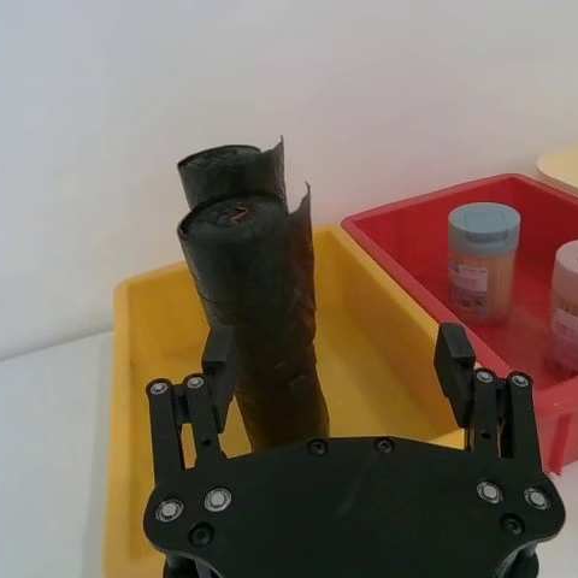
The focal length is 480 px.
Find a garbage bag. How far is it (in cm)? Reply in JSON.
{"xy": [254, 325], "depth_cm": 19.3}
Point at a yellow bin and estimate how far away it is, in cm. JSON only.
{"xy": [129, 396], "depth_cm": 25.4}
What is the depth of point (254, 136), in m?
0.408
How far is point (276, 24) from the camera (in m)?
0.371
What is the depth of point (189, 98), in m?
0.377
